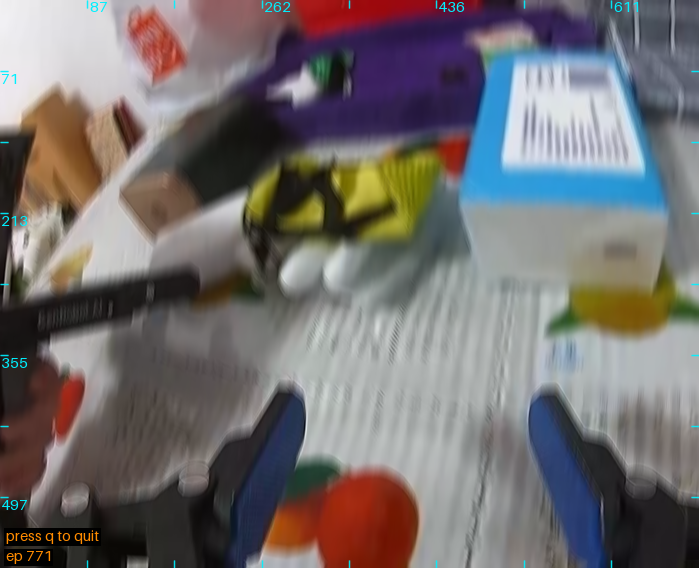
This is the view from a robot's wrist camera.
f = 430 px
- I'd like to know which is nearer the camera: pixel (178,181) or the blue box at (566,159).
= blue box at (566,159)
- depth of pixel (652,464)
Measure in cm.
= 12.2
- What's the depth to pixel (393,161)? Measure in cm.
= 21.6
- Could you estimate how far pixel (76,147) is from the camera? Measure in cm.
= 87.5
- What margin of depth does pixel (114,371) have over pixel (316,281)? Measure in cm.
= 5.3
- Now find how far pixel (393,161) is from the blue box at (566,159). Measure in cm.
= 8.9
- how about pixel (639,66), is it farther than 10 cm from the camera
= Yes
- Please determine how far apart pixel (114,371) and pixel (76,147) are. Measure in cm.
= 89.1
